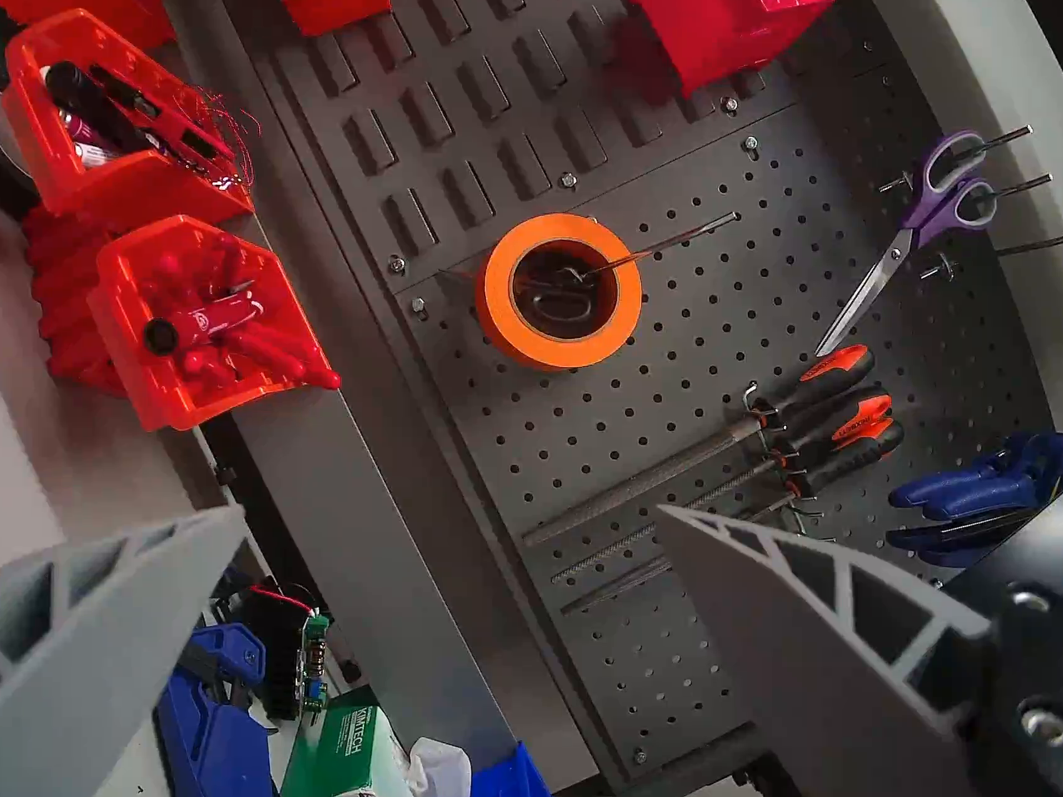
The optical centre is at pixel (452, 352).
Q: What is the 3D position of the orange tape roll relative to the camera, given as x, y, z in cm with axes x right, y down, z forward?
A: 7.0, -2.3, 44.1
